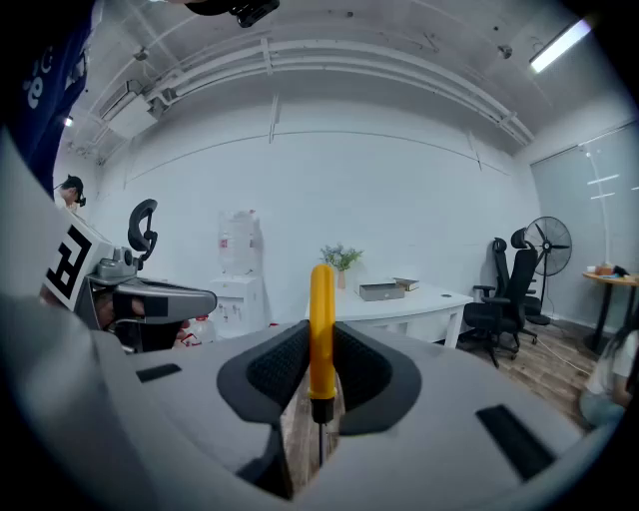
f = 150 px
<question>How far away from the viewer does pixel (211, 225) sit? I need it in centimeters. Return JSON.</question>
<answer>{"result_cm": 120.1}</answer>
<question>Please give distance of pixel (340, 157) from pixel (211, 225). I need it in centimeters. Return JSON.</question>
<answer>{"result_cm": 132.3}</answer>
<question>Estimate how far from the lens pixel (395, 256) is. I need it in centimeters. Return JSON.</question>
<answer>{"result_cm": 118.6}</answer>
<question>What's the distance to pixel (294, 157) from the camera position? I need it in centimeters. Return JSON.</question>
<answer>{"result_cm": 119.3}</answer>
<question>depth of pixel (340, 157)
I need it in centimeters. Return JSON.</question>
<answer>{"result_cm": 119.0}</answer>
<question>From the camera, how far is pixel (450, 237)? I need it in centimeters. Return JSON.</question>
<answer>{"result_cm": 117.6}</answer>
<question>Need depth of pixel (425, 245) from the camera. I need it in centimeters. Return JSON.</question>
<answer>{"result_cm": 118.2}</answer>
<question>Need depth of pixel (433, 179) from the camera. I need it in centimeters. Return JSON.</question>
<answer>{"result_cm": 117.7}</answer>
